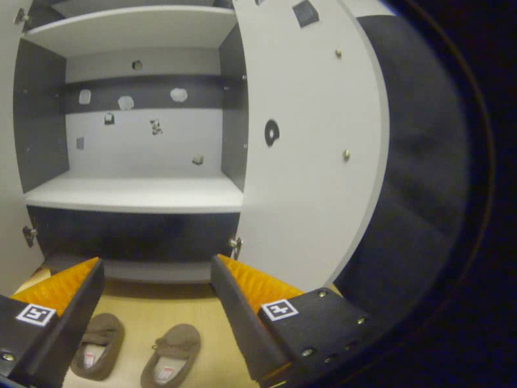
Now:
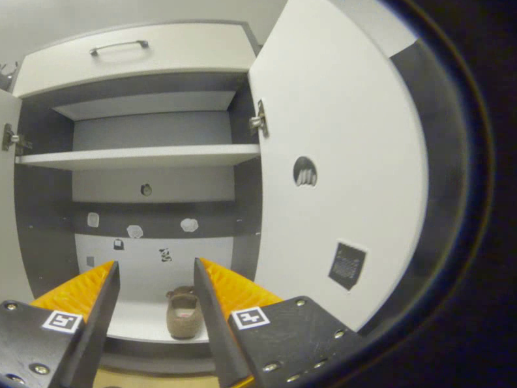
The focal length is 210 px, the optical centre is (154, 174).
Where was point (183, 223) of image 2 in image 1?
[173, 93]
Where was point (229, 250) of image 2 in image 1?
[218, 125]
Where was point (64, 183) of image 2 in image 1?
[59, 70]
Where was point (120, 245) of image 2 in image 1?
[111, 119]
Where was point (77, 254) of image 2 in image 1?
[67, 138]
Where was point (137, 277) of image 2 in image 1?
[128, 154]
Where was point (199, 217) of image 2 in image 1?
[188, 87]
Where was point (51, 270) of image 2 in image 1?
[42, 144]
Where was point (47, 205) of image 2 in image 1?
[43, 80]
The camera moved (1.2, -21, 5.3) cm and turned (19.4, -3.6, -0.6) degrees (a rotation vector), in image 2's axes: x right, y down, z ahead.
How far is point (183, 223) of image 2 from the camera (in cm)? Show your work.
Same point in image 1: (173, 93)
Lens distortion: too large to triangulate
Depth ≈ 56.7 cm
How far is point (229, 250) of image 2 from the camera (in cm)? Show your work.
Same point in image 1: (218, 125)
Lens distortion: too large to triangulate
Depth ≈ 54.0 cm
